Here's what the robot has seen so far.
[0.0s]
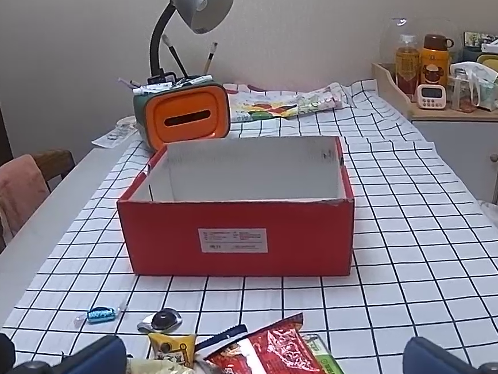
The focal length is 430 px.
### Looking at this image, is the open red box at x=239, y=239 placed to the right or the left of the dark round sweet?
right

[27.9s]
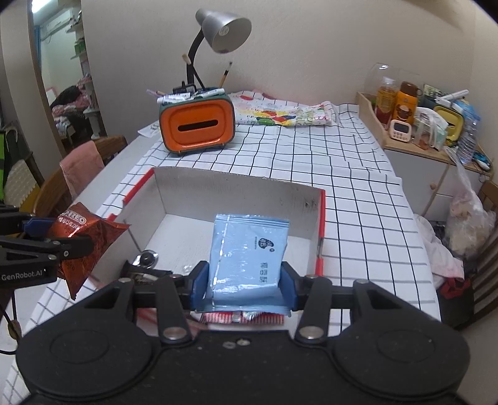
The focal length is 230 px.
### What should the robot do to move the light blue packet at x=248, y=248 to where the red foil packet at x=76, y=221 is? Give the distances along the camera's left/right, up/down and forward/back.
left 16.3 centimeters; up 1.4 centimeters; forward 3.5 centimeters

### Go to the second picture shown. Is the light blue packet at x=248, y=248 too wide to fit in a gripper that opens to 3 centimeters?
yep

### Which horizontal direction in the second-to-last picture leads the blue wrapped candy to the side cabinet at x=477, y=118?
right

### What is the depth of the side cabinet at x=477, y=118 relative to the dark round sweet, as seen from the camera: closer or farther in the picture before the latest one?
farther

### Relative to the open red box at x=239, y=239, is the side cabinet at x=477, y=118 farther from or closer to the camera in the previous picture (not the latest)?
farther

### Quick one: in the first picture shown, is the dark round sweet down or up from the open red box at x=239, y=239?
down

